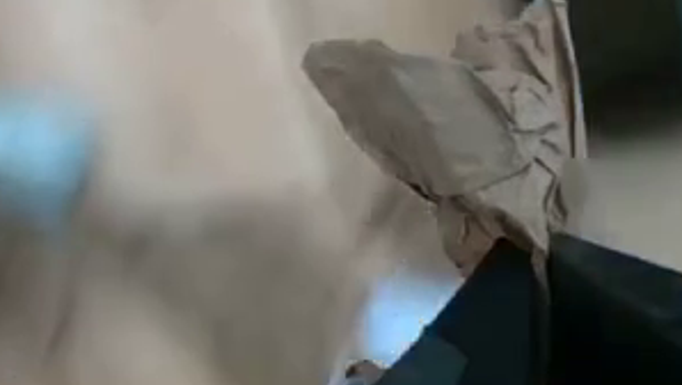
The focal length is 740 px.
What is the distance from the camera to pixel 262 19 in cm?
34.4

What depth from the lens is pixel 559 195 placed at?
10.0cm

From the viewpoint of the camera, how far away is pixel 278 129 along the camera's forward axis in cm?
33.7

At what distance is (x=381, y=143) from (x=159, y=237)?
0.227 meters

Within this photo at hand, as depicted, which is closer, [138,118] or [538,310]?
[538,310]

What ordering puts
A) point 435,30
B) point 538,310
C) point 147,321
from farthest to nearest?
point 435,30 > point 147,321 > point 538,310

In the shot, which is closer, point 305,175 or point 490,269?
point 490,269

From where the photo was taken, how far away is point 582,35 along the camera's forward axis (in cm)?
28.1

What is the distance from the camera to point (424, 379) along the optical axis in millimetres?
64

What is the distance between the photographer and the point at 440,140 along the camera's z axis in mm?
99

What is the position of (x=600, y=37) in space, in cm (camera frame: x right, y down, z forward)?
(9.9, -5.9, 26.8)

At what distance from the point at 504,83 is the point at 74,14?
0.270 meters

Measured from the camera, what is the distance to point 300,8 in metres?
0.349

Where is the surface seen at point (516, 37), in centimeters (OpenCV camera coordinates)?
(2.6, -2.3, 10.8)

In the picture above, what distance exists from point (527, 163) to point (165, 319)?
0.239 m

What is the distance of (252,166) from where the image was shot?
1.090ft

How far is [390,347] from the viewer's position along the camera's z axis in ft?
1.054

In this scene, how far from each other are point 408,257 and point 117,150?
13.0 cm

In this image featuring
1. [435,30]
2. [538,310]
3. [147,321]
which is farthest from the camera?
[435,30]

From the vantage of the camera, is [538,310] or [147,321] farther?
[147,321]

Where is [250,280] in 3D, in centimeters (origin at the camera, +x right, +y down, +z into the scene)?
(-3.5, 3.5, 31.7)

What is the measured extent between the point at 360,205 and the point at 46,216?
124mm

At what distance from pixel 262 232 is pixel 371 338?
0.213 feet
